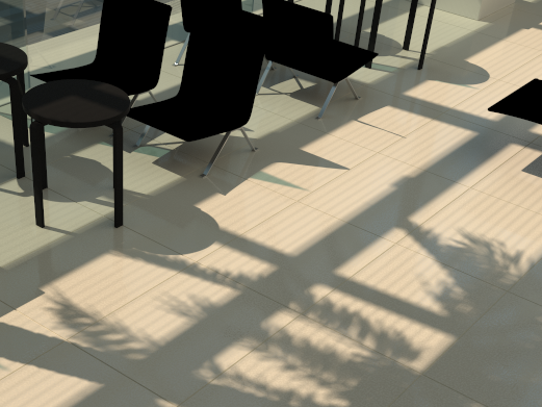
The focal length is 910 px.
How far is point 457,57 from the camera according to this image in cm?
959

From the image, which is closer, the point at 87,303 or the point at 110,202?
the point at 87,303

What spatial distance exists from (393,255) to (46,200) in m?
2.41

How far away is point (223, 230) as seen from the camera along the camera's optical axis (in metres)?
6.18

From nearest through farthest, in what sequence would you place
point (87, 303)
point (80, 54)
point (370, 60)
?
1. point (87, 303)
2. point (80, 54)
3. point (370, 60)

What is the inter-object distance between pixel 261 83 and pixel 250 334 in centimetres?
359

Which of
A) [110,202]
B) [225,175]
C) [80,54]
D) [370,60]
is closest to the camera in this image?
[110,202]

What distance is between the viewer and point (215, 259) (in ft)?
19.2

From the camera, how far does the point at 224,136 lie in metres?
6.91

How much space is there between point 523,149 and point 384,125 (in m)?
1.16

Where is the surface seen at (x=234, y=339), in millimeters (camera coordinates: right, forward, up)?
(-206, 5122, -774)

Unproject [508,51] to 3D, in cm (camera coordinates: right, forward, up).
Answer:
(244, 989, 153)

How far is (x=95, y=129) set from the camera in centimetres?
737

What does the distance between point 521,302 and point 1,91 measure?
14.1 feet

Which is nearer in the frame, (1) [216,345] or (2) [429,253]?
(1) [216,345]

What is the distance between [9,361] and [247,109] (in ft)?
9.97

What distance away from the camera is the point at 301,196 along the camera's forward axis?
6711mm

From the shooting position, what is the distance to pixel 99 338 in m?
5.01

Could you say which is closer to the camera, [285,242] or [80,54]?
[285,242]

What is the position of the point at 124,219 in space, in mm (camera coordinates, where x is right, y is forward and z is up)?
(-998, 6189, -108)

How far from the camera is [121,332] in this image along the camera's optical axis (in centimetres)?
508

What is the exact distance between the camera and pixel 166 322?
521 cm

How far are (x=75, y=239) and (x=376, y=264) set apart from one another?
1970 mm
